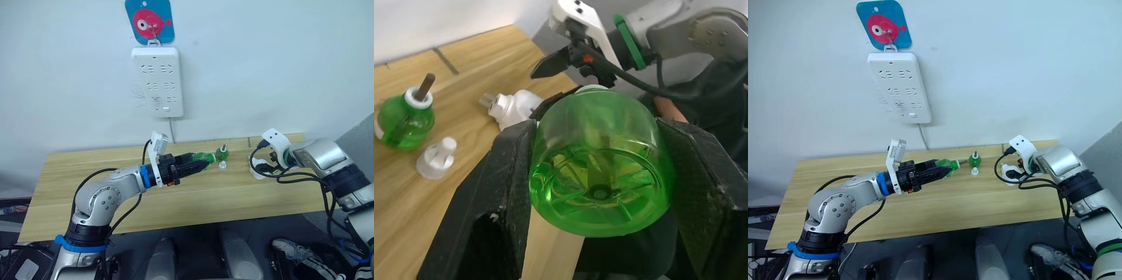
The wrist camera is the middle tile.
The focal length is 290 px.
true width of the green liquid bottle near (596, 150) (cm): 4
